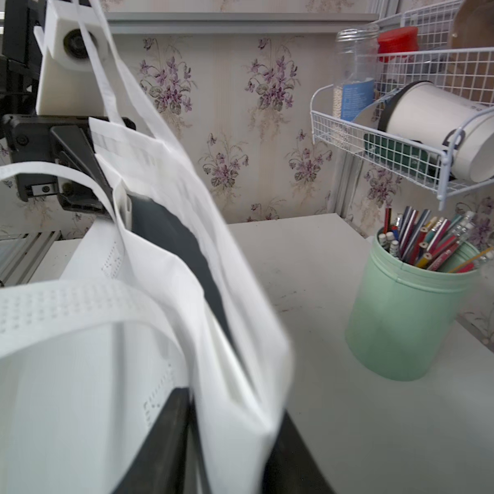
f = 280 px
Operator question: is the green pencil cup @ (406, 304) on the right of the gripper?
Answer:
Yes
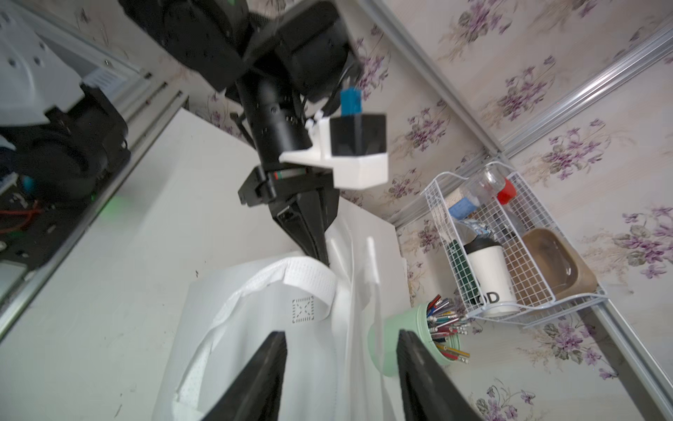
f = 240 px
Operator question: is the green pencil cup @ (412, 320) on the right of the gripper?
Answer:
Yes
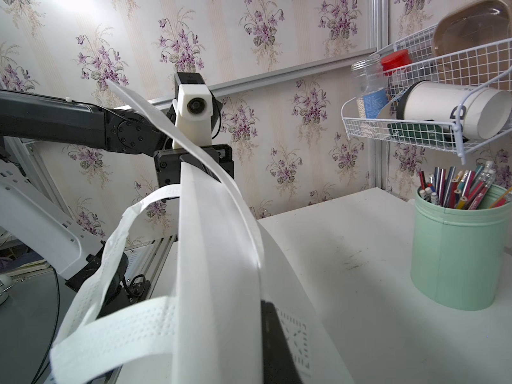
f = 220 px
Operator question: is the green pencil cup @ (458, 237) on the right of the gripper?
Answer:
Yes
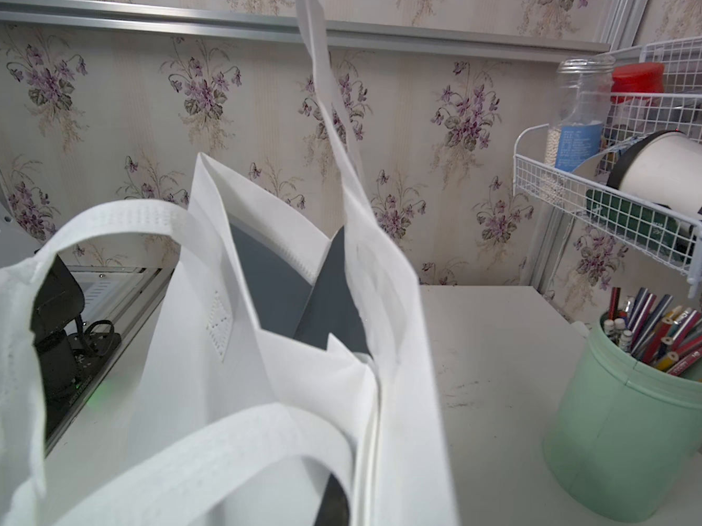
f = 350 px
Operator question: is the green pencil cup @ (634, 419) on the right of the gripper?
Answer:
Yes
